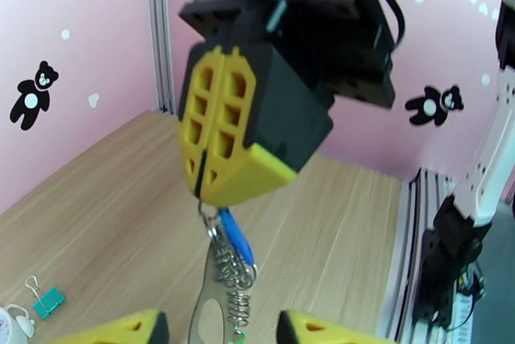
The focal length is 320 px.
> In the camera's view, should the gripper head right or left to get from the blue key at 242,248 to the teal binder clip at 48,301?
left
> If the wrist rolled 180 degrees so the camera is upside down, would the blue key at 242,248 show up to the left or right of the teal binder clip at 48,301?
left
